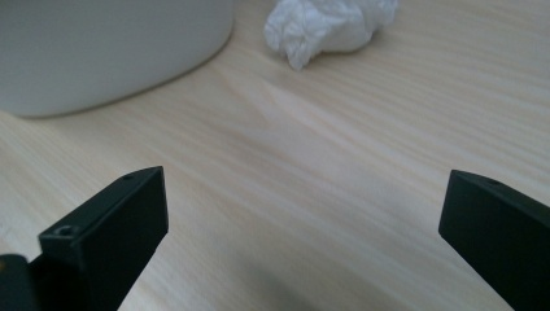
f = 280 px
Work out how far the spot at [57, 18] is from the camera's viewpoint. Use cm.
13.1

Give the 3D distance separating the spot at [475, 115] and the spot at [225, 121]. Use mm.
152

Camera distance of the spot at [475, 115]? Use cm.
16.9

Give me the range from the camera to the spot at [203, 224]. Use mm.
144

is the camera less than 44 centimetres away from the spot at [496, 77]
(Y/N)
Y

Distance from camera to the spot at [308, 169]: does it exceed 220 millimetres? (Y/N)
N

